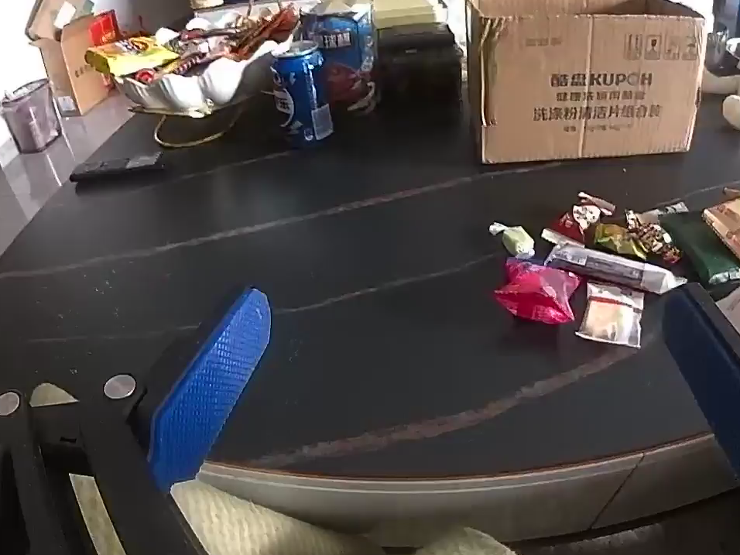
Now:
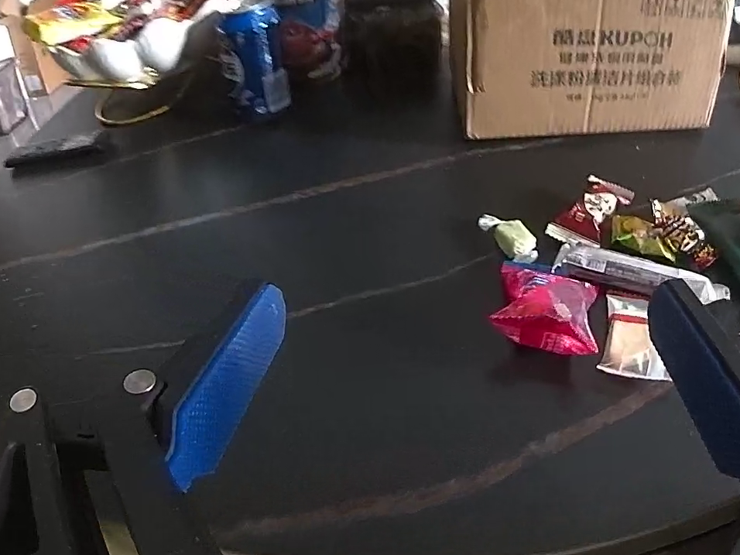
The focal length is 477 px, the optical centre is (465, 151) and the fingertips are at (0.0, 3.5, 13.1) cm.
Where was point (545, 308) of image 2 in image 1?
[535, 287]
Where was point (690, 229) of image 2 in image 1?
[658, 233]
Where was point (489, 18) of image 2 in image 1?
[498, 66]
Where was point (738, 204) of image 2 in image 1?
[701, 214]
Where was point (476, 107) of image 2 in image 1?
[489, 137]
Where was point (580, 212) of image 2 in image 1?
[568, 220]
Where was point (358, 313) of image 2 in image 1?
[390, 296]
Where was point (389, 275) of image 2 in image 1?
[417, 268]
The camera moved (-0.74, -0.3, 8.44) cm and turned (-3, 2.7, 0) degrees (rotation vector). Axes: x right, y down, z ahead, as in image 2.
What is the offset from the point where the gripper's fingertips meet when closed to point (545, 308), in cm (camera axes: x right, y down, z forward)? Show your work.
In image 1: (535, 287)
Lens distortion: small
With the camera's turn undone = (535, 287) rotated by (3, -2.7, 0) degrees = (511, 260)
Parallax in y = 260 - 308 = -48 px
Pixels from centre = 260 - 151 = 109 px
Depth = (focal length * move down - pixels from centre * move ahead) / parallax = (477 * (-0.3) - 109 * 8.44) / (-48) = (-143.1 - 919.96) / (-48) = -1063.06 / (-48) = 22.1 cm
Right of the camera ≈ 3.9 cm
Down from the camera ≈ 7.6 cm
From the fingertips = (right, down, depth) - fingertips = (3.9, 7.6, 22.1) - (0.0, 3.5, 13.1) = (3.9, 4.1, 9.0) cm
Is that point where the fingertips would close? no
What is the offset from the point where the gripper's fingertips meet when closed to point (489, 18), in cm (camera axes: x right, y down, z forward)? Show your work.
In image 1: (498, 66)
Lens distortion: too large to triangulate
Estimated depth ≈ 33.1 cm
Right of the camera ≈ 1.7 cm
Down from the camera ≈ -9.5 cm
From the fingertips = (right, down, depth) - fingertips = (1.7, -9.5, 33.1) - (0.0, 3.5, 13.1) = (1.7, -13.0, 20.0) cm
Is that point where the fingertips would close? no
